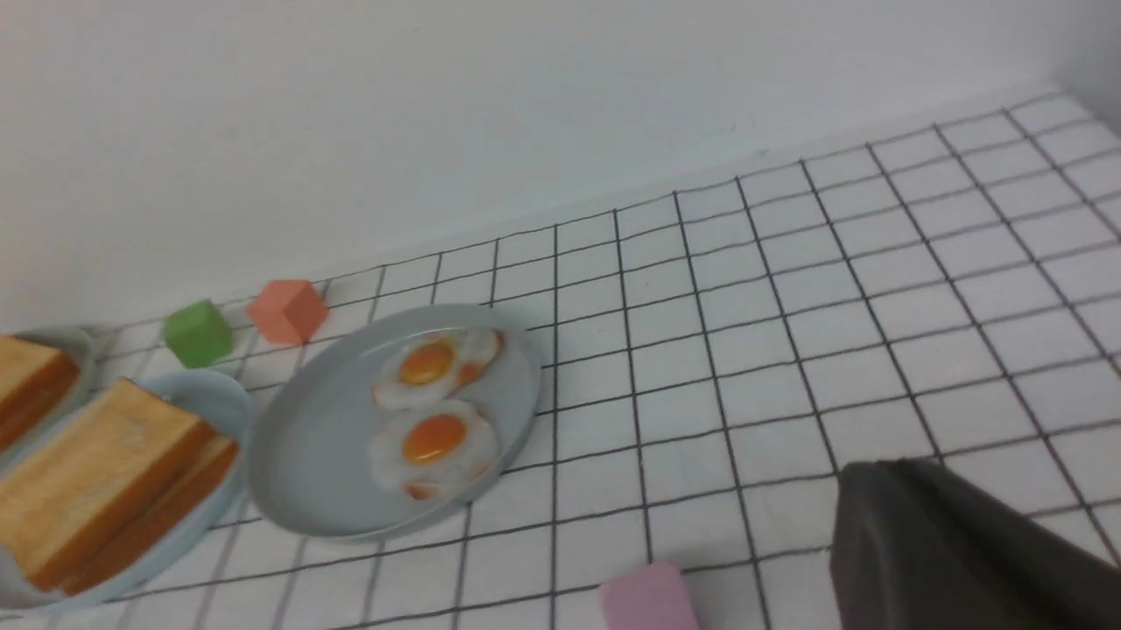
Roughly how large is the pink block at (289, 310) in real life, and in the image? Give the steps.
Physical size ≈ 5.2 cm
Opposite edges: (264, 336), (312, 287)
Size in pixels = √((312 − 264)² + (336 − 287)²) = 69 px
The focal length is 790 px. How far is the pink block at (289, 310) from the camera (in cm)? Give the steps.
Depth = focal length × physical size ÷ size in pixels = 790 × 5.2 ÷ 69 = 59.5 cm
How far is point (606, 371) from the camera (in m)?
0.491
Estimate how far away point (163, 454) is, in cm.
46.1
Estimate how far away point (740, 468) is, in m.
0.411
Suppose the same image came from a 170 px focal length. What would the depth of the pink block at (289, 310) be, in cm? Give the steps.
Depth = focal length × physical size ÷ size in pixels = 170 × 5.2 ÷ 69 = 12.8 cm
